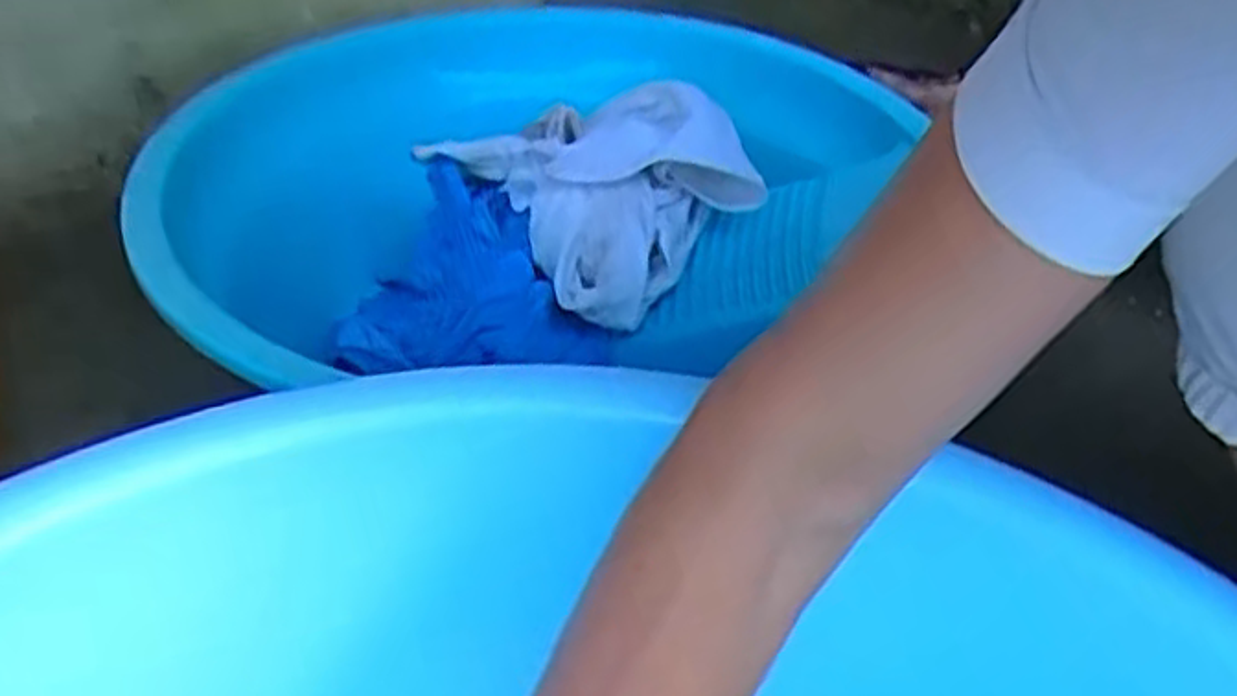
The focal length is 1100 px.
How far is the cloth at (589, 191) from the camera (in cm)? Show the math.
Edges: (446, 141), (631, 331)
Physical size ≈ 16.4 cm
Size in pixels = sqrt((631 - 446)^2 + (331 - 141)^2) = 265 px
Depth = focal length * physical size / size in pixels = 1100 * 16.4 / 265 = 68.1 cm
